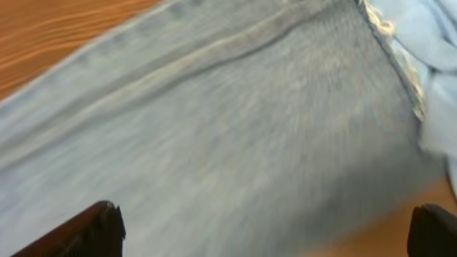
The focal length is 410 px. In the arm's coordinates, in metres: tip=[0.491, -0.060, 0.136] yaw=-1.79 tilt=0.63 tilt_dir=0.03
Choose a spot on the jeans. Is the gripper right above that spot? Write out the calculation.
Jeans: at (225, 120)
Where the gripper would land: (308, 179)
Gap right in the image ≈ -0.051 m
Gap up in the image ≈ 0.035 m
Image right, in the arm's axes = (cos(yaw), sin(yaw)) = (cos(-1.79), sin(-1.79)) = (-0.217, -0.976)
Image up, in the arm's axes = (-sin(yaw), cos(yaw)) = (0.976, -0.217)
Move = gap right · image right + gap up · image up = -0.051 · (-0.217, -0.976) + 0.035 · (0.976, -0.217) = (0.045, 0.042) m
New position = tip + move = (0.491, -0.060) + (0.045, 0.042) = (0.536, -0.018) m
Length of the move = √(0.045² + 0.042²) = 0.062 m
Lined up (within 0.02 m)? 0.062 ≥ 0.02, so no
